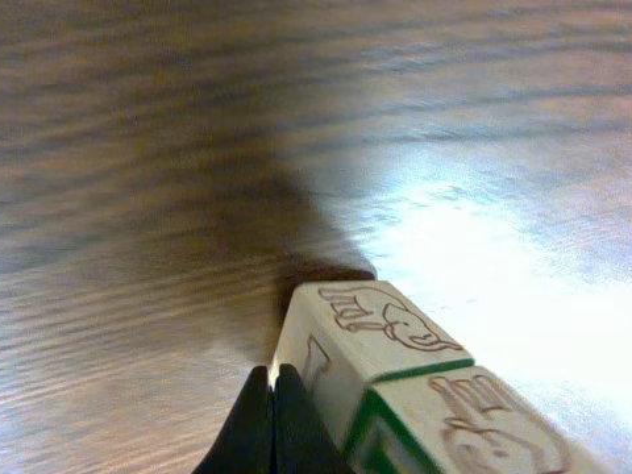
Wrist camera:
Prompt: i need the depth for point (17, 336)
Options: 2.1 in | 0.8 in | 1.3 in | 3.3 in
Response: 3.3 in

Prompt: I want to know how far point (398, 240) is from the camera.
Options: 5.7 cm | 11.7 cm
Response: 11.7 cm

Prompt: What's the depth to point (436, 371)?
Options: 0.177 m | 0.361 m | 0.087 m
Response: 0.087 m

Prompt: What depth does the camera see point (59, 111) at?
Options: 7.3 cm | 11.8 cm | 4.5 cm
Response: 7.3 cm

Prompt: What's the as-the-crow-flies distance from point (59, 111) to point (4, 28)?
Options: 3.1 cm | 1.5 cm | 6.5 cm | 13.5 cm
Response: 1.5 cm

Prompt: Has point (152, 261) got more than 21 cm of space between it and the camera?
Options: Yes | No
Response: No

